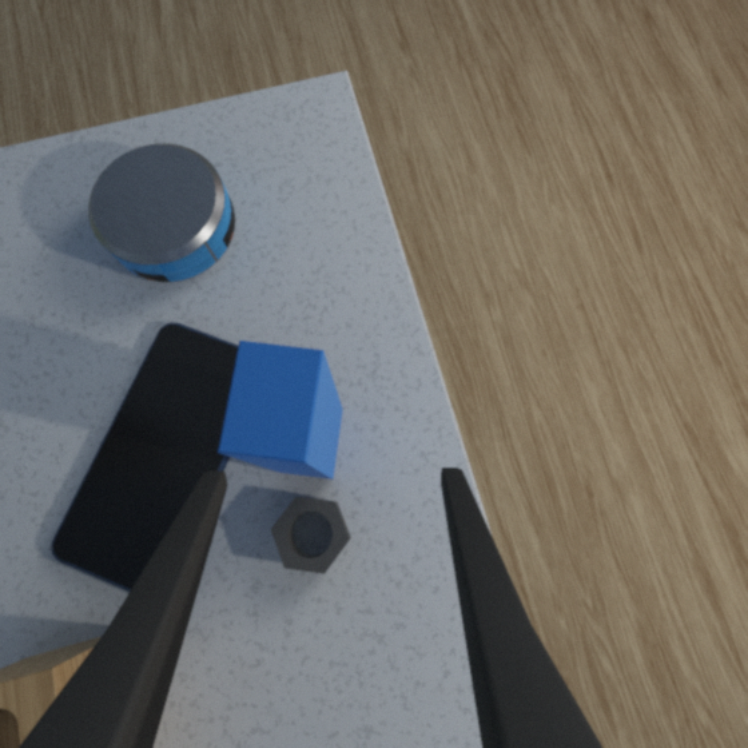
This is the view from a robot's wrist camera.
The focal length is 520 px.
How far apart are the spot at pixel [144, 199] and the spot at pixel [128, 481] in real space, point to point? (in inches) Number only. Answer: 6.8
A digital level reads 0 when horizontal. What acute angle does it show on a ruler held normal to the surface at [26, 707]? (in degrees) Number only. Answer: 90
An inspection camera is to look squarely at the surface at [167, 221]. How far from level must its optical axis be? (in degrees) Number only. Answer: 90
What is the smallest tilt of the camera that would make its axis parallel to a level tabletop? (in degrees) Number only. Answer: 76
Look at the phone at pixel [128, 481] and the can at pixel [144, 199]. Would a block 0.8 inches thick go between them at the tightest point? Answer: yes
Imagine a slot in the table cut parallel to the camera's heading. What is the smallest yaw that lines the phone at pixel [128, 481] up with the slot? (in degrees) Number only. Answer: 21
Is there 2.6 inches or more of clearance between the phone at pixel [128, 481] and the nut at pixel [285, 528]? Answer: no
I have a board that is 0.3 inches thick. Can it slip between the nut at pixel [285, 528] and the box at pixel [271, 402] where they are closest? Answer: yes
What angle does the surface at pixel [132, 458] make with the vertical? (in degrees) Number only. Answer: 90
